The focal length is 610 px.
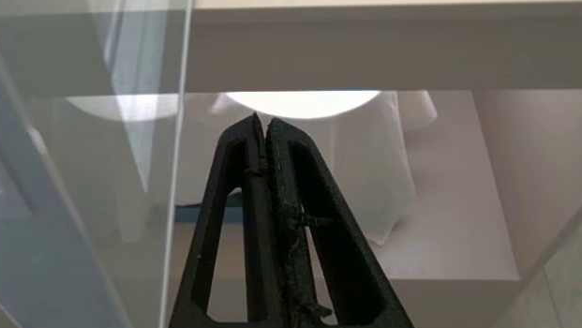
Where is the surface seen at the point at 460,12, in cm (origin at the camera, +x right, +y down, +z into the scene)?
(12.0, -11.0, 45.8)

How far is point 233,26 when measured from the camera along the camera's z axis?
0.458m

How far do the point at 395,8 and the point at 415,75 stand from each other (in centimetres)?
7.9

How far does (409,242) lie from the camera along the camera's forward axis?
897 mm

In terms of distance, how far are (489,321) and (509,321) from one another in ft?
0.964

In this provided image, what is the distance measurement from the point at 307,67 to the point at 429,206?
0.497 meters

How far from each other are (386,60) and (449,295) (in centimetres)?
52.1

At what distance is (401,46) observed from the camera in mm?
485

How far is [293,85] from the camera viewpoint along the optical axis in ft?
1.687

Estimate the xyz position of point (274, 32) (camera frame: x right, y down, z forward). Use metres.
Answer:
(-0.014, -0.100, 0.464)

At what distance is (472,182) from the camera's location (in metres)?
0.961

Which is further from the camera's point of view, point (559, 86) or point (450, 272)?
point (450, 272)

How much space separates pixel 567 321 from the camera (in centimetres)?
127.7

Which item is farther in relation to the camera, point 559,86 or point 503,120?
point 503,120

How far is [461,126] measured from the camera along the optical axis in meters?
1.021

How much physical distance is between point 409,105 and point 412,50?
32.3 centimetres

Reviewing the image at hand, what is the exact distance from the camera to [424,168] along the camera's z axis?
0.973 meters

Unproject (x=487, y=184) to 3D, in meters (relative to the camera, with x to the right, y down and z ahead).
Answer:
(0.292, 0.030, 0.961)

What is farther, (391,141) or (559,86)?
(391,141)

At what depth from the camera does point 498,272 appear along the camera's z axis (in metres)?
0.882

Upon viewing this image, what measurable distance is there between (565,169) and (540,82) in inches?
10.06
